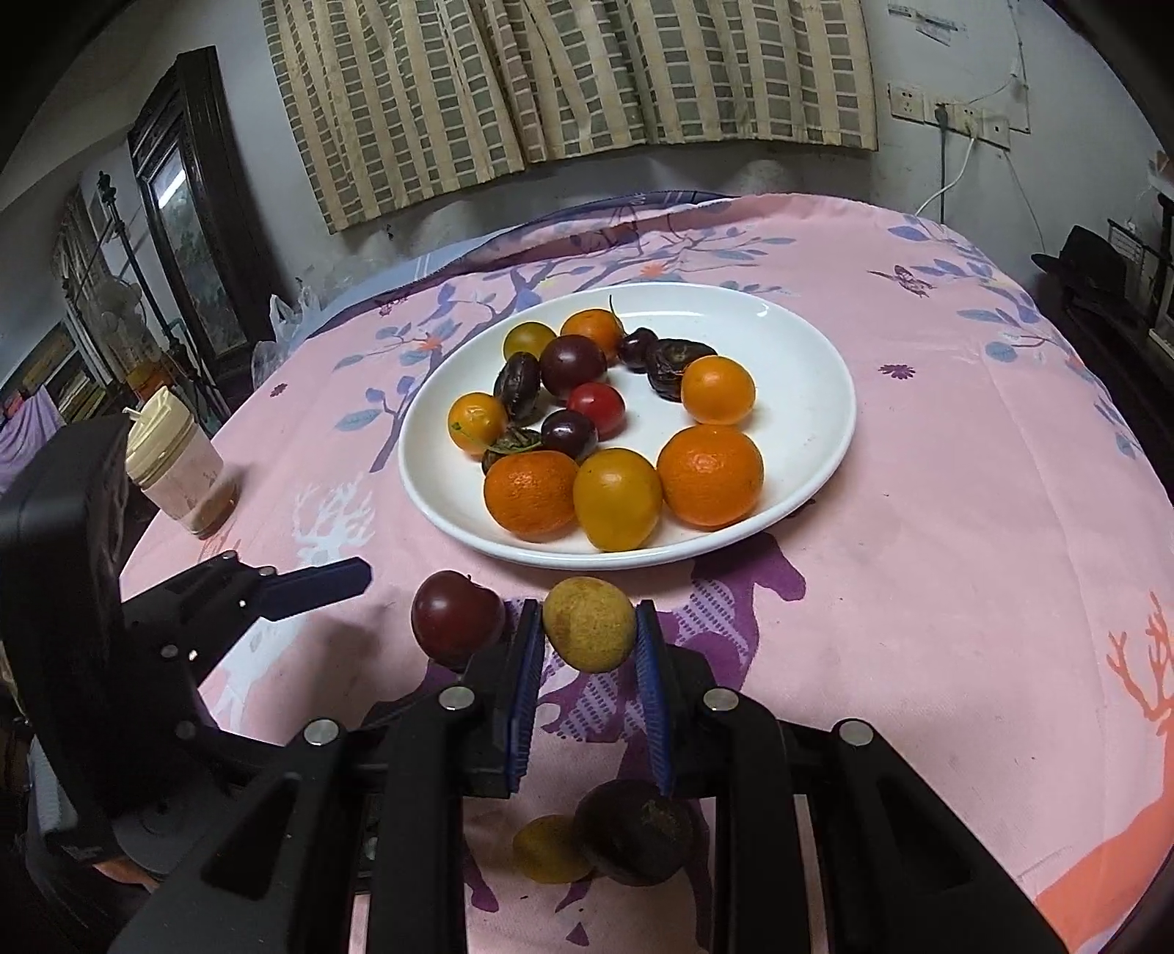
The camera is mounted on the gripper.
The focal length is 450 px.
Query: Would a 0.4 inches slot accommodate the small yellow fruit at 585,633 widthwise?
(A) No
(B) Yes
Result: A
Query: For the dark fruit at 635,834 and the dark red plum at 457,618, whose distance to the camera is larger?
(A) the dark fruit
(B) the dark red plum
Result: B
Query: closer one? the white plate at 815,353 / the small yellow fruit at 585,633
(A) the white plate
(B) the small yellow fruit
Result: B
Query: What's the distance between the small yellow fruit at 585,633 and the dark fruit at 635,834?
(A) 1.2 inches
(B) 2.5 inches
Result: B
